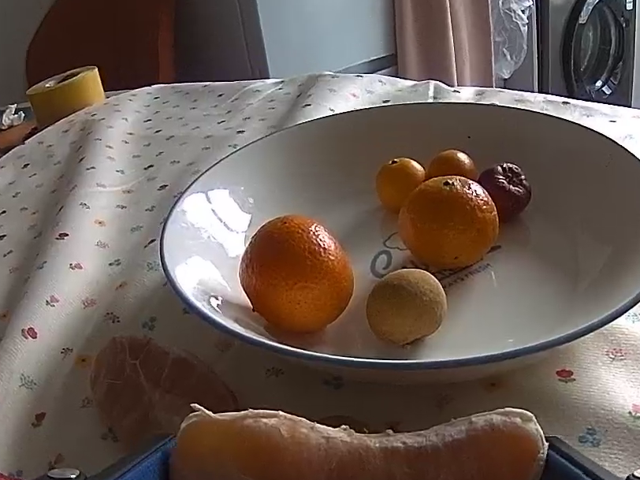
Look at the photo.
- Would a stick that only spans the distance from the camera to the tan round fruit at (407,306) be long enough to touch the yellow tape roll from the camera?
- no
- If a laser dot intended for the tan round fruit at (407,306) fell on the yellow tape roll, would the dot be off to the left or right of where it should be?
- left
- Viewed from the camera, which direction does the yellow tape roll move if it trades places with the tan round fruit at (407,306): right or left?
- right
- From the camera's own point of view, is the white bowl at (577,268) toward its left or right?
- right
